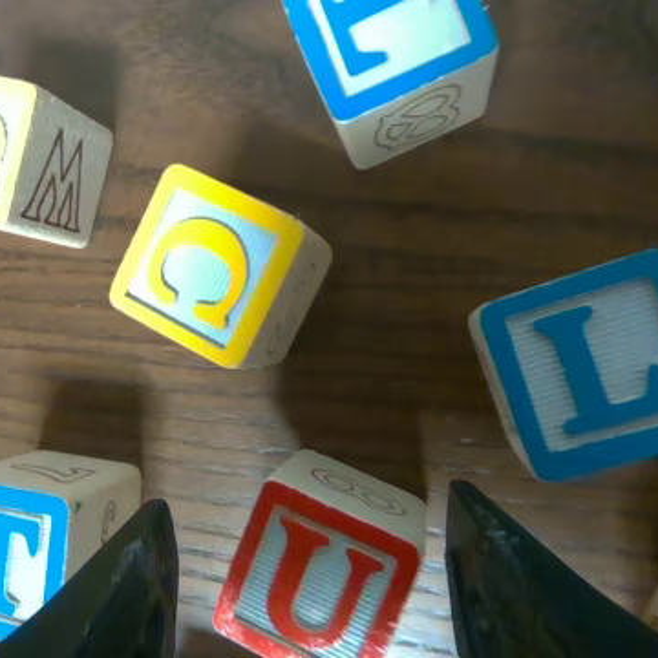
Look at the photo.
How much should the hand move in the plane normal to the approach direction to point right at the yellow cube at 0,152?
0.059 m left; 0.054 m up.
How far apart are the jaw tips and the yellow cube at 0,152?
0.094 m.
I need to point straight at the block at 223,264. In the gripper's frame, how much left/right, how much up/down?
0.013 m left; 0.037 m up.
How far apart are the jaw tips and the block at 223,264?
0.049 m.
